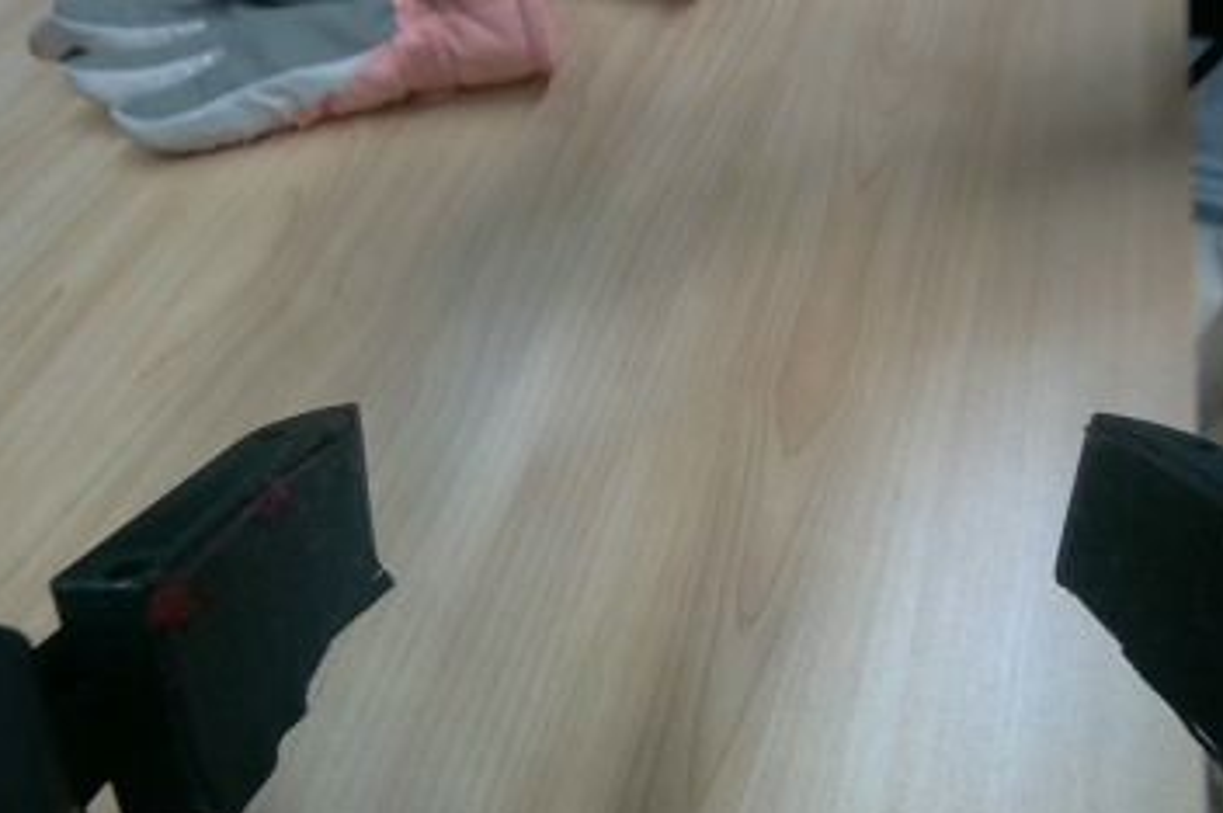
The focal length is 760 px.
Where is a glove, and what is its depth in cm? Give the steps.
Position in the image: (210, 74)
Edges: (71, 76), (522, 76)
Size in the image = 522 - 71 = 451 px
Real size: about 18.9 cm
Depth = focal length * real size / size in the image = 760 * 18.9 / 451 = 31.8 cm
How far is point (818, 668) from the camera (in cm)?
21.3
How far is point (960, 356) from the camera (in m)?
0.265
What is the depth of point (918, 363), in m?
0.264
